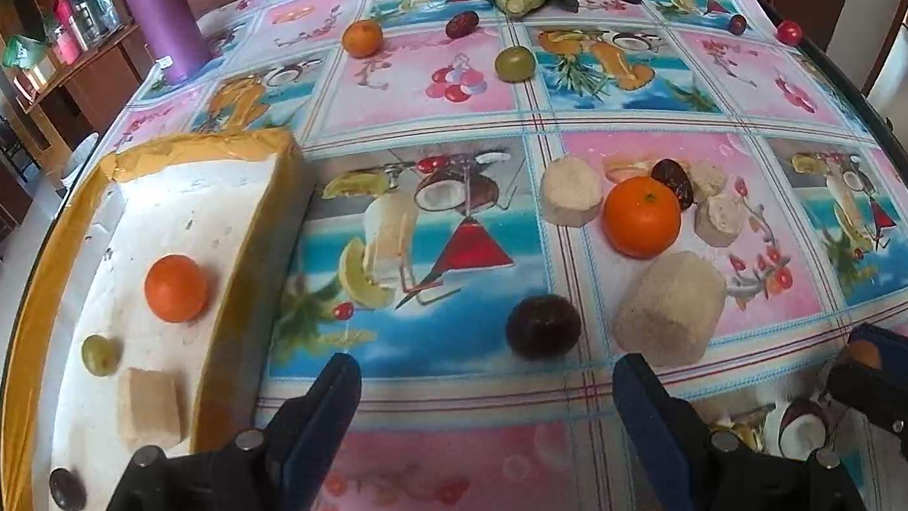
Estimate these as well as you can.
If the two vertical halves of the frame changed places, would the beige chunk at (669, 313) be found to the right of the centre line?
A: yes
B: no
B: no
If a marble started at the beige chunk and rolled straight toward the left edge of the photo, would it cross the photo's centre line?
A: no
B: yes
B: yes
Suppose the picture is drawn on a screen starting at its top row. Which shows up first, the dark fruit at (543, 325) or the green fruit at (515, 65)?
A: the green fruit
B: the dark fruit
A: the green fruit
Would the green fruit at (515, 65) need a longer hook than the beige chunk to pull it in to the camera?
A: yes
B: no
A: yes
